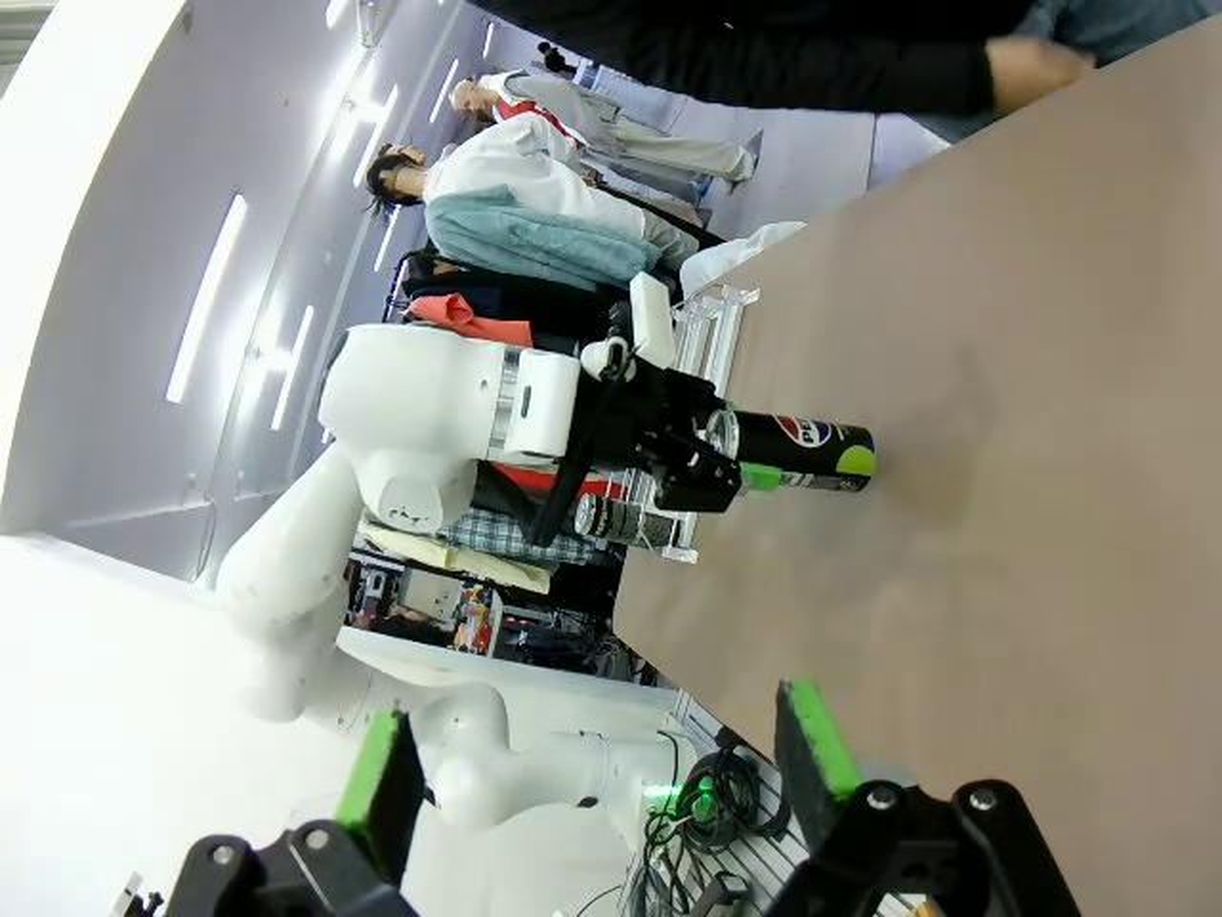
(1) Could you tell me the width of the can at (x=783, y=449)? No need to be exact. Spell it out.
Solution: Six centimetres
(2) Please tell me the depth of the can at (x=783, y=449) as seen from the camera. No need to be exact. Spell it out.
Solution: Fifty-three centimetres
